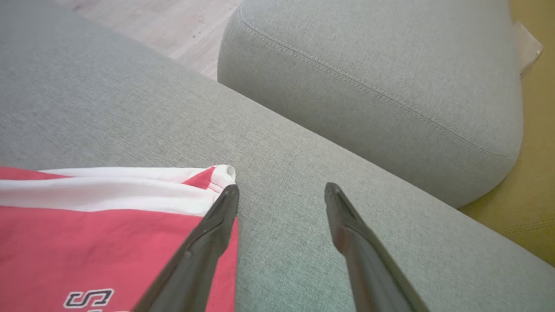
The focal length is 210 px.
How far is pixel <315, 95> from me, looking through this camera?
Options: 19.5cm | 34.9cm | 6.1cm | 10.9cm
Answer:
34.9cm
How far is the garment at <109, 229> from me, looking through this camera?
Options: 12.6cm | 19.3cm
Answer:
12.6cm
Depth of pixel <279, 152> from the viewer?
Options: 20.5cm | 9.9cm | 2.3cm | 4.8cm
Answer:
20.5cm
